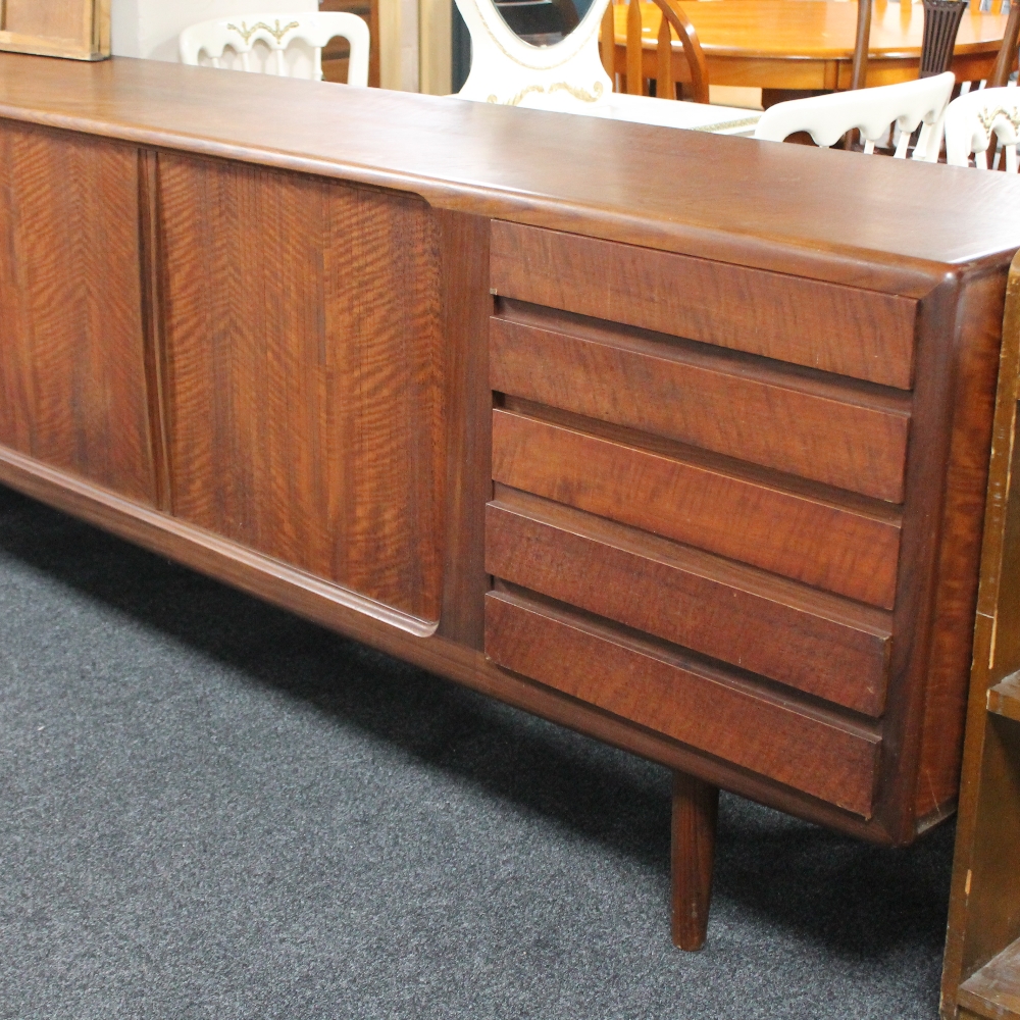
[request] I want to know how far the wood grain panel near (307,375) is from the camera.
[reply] 2.85 m.
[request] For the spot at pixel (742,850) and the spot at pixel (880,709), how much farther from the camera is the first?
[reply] 0.57 m.
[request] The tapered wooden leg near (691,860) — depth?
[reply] 2.69 m.
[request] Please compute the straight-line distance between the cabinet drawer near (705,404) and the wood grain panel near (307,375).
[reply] 0.62 m.
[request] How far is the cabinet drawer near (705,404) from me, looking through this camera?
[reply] 2.40 m.
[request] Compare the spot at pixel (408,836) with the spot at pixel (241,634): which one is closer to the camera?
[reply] The spot at pixel (408,836).
